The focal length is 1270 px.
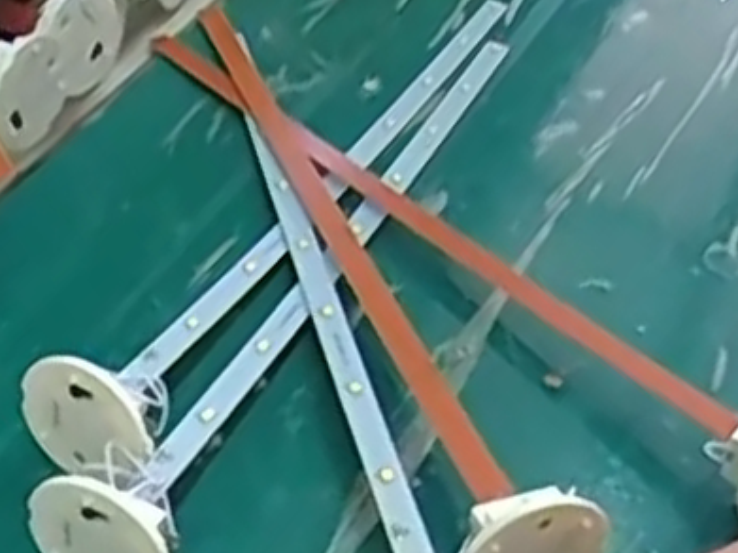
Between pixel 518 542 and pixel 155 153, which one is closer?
pixel 518 542

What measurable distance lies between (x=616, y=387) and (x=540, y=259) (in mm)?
61

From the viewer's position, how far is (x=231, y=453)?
0.354m

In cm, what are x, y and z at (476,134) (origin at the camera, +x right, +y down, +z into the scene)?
(3.9, -5.1, 46.3)

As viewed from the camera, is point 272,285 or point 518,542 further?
point 272,285

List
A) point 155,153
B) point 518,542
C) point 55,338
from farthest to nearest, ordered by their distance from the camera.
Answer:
point 155,153, point 55,338, point 518,542

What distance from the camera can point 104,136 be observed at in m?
0.451

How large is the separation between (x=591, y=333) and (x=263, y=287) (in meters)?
0.099

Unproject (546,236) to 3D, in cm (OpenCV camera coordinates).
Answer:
(5.9, -1.3, 42.7)

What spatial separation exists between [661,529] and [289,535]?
0.111m

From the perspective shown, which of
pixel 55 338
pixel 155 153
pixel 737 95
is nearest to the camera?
pixel 55 338

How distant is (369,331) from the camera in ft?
1.219

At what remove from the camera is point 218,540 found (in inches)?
13.15

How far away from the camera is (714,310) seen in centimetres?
41.0

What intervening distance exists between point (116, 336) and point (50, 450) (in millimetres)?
51

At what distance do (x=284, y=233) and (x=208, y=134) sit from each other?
66 millimetres

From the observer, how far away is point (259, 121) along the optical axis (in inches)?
17.94

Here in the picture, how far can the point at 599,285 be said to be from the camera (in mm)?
413

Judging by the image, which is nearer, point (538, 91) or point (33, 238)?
point (33, 238)

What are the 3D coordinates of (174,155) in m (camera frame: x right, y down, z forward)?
(-0.069, -0.043, 0.445)

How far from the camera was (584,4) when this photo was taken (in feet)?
1.748

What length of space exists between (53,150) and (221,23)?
9.3 centimetres

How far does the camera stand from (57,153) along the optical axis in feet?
1.449
